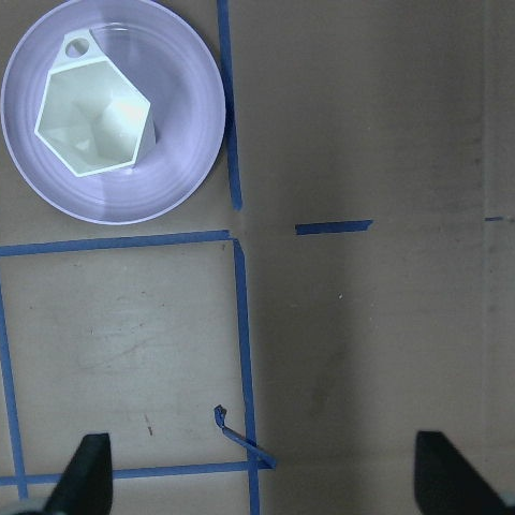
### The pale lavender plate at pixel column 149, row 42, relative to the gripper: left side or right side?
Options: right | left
left

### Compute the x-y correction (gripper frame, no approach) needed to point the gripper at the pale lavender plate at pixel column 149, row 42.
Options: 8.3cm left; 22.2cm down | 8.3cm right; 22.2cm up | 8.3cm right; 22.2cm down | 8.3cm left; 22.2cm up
8.3cm left; 22.2cm up

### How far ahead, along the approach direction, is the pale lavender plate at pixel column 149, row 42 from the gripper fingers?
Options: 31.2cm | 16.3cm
31.2cm

